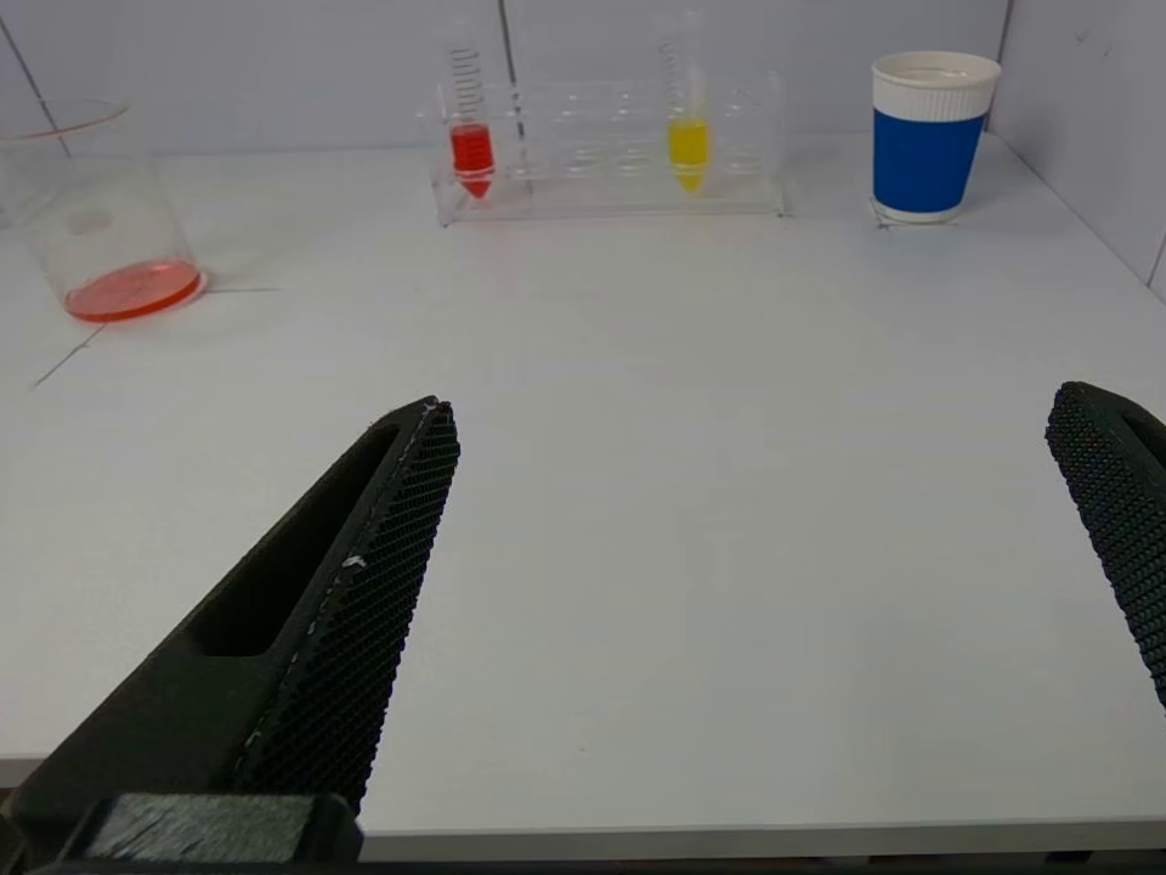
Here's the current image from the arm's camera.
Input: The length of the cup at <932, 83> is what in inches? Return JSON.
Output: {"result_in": 4.3}
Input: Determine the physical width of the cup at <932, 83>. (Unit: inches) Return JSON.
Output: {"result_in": 2.5}
